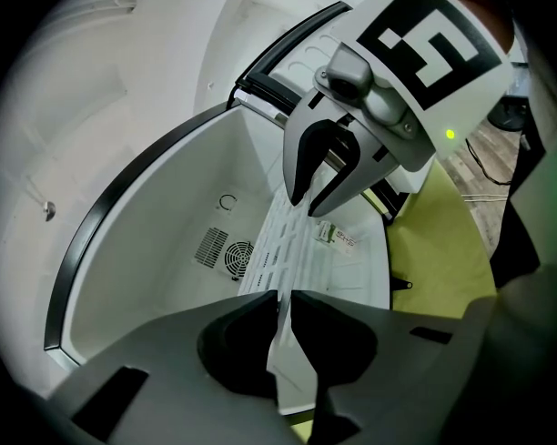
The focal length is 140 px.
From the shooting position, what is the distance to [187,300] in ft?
0.74

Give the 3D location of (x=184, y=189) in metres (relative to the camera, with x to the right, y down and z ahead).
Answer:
(-0.139, -0.048, 0.178)

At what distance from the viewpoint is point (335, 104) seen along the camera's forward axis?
0.263 feet

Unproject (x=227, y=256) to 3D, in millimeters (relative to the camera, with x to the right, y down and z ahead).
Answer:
(-115, 76, 298)

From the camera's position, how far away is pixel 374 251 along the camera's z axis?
0.944ft

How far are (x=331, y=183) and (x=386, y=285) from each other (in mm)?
265

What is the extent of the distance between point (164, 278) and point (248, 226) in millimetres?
224

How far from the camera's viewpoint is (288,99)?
177mm

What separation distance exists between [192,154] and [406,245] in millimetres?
459

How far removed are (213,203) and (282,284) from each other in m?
0.29

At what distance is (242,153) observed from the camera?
271 mm

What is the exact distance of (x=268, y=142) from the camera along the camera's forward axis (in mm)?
241

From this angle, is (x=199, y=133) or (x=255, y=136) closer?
(x=199, y=133)

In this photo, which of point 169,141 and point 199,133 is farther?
point 199,133

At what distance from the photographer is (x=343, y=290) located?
30.7 centimetres

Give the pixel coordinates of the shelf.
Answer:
(291, 236)

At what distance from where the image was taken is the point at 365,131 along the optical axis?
0.261ft

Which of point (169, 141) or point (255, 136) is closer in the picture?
point (169, 141)
